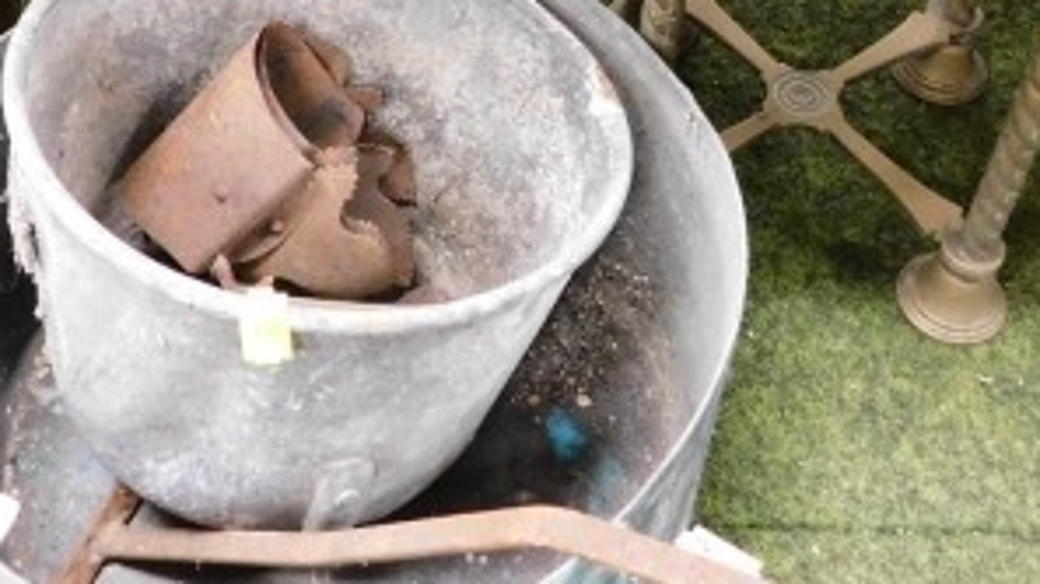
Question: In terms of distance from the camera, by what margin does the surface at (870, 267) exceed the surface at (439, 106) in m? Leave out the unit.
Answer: 0.22

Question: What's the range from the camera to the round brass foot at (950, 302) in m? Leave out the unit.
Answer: 1.62

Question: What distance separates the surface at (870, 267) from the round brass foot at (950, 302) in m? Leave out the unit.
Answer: 0.07

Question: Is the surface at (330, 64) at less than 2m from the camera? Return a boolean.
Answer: true

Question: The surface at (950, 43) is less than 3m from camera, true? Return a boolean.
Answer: true

